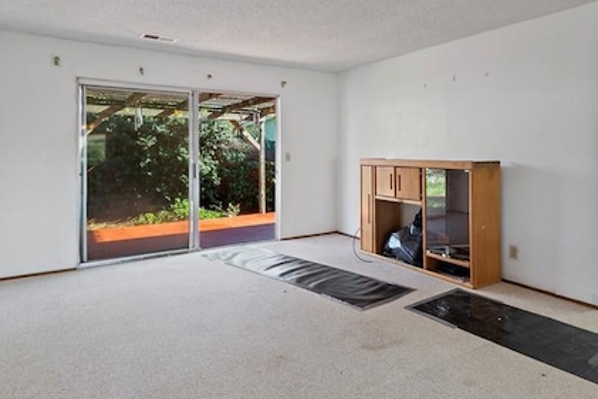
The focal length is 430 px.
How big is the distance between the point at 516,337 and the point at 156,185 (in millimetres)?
3961

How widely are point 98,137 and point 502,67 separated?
421cm

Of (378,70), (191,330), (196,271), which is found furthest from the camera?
(378,70)

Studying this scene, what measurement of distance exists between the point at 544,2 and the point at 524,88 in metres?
0.79

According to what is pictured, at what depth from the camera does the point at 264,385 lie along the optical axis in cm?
236

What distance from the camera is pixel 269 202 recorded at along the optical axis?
20.1ft

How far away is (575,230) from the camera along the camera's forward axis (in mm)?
3406

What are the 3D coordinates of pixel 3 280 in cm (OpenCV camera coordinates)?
(-283, 76, 434)

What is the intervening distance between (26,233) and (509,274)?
15.4 ft

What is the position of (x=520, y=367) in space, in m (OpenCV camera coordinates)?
(1.27, 0.95, 2.46)

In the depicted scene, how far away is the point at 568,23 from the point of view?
3294mm

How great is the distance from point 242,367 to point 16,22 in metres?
3.60

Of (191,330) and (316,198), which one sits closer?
(191,330)

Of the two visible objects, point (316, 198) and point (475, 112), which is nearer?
point (475, 112)

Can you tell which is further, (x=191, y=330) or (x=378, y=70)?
(x=378, y=70)

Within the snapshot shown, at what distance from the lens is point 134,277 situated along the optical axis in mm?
4361

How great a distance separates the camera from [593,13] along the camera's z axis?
312 centimetres

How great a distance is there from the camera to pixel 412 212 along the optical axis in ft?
17.0

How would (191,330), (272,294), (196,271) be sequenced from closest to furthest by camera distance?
(191,330)
(272,294)
(196,271)

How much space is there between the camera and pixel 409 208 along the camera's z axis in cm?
521

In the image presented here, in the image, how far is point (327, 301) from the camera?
3.58m

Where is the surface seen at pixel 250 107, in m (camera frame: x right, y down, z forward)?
(-0.65, -1.27, 5.78)

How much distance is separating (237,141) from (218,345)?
3395 millimetres
